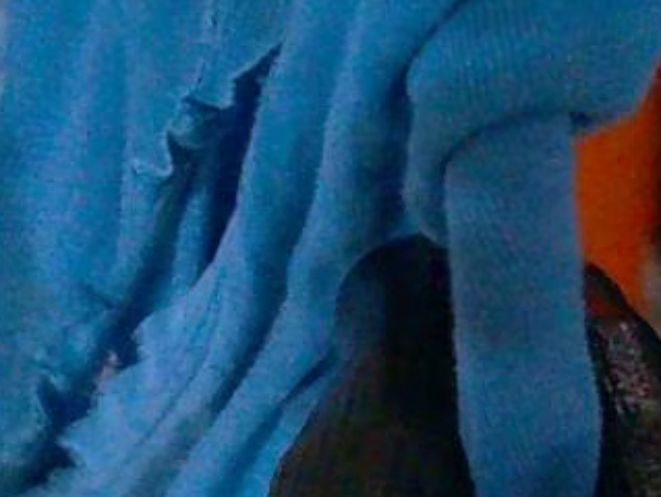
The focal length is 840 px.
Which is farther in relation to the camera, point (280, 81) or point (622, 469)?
point (280, 81)

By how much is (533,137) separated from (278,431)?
2.07 inches

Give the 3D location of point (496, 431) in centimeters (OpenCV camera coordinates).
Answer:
(1.2, 1.3, 5.9)

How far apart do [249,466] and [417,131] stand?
2.40 inches

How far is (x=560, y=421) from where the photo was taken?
0.058 meters

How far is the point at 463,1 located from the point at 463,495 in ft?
0.126

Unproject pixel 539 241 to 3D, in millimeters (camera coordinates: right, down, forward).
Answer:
(15, -1, 61)

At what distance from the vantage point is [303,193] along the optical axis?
0.098 metres

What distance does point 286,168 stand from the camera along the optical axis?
98 millimetres

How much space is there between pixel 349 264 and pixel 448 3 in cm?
3.0

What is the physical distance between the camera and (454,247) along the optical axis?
0.207 ft

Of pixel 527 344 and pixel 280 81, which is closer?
pixel 527 344

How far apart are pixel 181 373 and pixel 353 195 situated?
1.76 inches

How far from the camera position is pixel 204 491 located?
0.098m

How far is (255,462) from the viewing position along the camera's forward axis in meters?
0.112

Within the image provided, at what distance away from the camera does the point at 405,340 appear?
6.7cm

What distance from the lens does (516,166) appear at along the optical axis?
0.062 metres

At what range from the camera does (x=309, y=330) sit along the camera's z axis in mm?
95

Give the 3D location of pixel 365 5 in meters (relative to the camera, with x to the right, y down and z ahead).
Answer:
(0.003, -0.021, 0.074)
